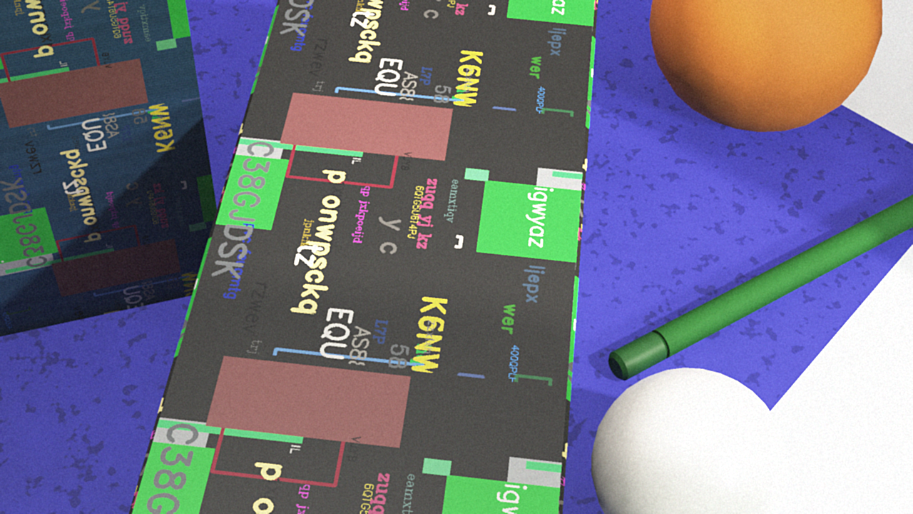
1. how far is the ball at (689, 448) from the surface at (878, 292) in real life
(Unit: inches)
4.2
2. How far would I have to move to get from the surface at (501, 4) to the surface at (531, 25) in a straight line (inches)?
0.4
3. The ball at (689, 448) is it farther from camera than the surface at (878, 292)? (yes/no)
no
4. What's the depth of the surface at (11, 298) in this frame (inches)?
13.3
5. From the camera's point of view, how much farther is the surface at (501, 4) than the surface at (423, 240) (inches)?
1.8
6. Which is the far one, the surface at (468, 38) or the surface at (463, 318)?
surface at (468, 38)
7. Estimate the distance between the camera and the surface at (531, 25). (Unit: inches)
12.4
